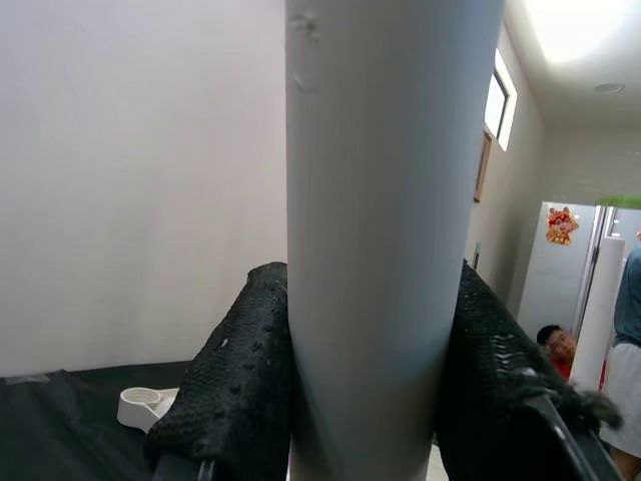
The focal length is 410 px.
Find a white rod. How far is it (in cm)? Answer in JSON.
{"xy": [388, 77], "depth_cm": 6.0}
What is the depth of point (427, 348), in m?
0.063
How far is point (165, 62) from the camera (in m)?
0.797
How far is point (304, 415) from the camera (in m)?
0.069
